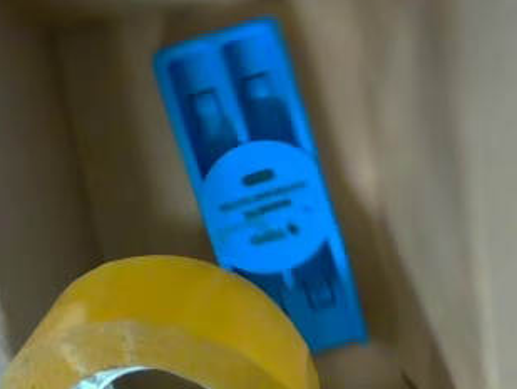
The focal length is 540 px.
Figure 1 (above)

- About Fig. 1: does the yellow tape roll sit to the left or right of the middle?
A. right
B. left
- B. left
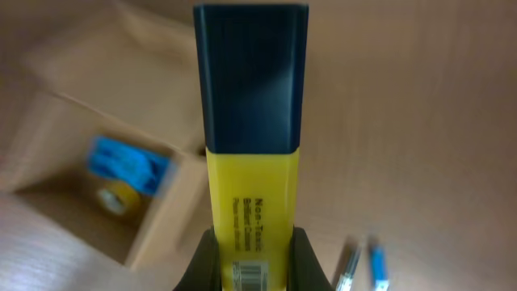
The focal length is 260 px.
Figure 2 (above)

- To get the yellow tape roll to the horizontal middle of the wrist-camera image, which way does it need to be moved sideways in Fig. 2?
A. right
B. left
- A. right
